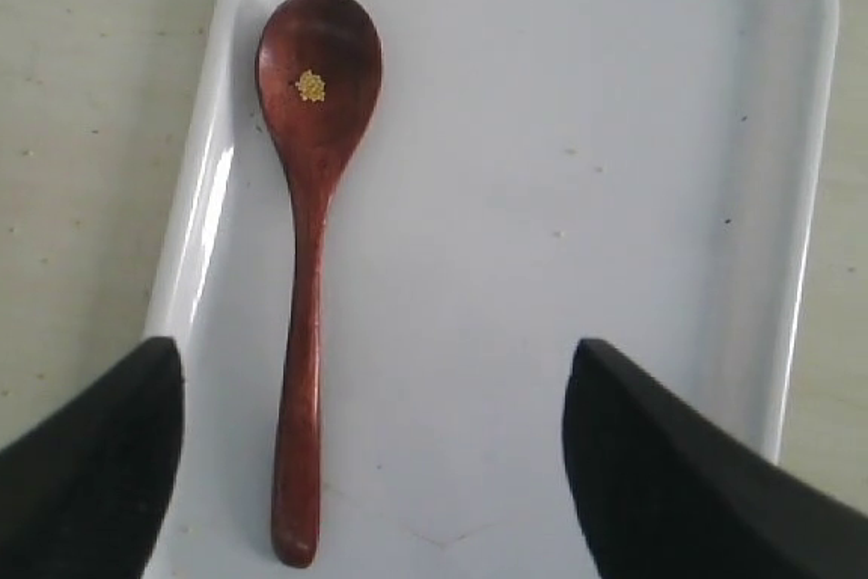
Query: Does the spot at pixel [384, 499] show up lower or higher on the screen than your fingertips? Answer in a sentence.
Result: In the picture, the spot at pixel [384, 499] appears lower than the fingertips.
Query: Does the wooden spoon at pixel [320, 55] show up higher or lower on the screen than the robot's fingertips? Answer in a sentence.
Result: The wooden spoon at pixel [320, 55] is higher in the camera image.
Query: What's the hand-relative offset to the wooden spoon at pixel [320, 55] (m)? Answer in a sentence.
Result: For the jaws to reach the wooden spoon, they need to travel 0.019 m to the left, 0.031 m up and 0.151 m forward.
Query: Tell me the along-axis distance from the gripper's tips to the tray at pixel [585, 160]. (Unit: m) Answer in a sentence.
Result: In the gripper's forward direction, the gap from the tips to the tray measures 0.142 m.
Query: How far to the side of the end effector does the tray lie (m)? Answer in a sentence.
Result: Laterally, the tray lies away from the gripper tips by 0.072 m to the right.
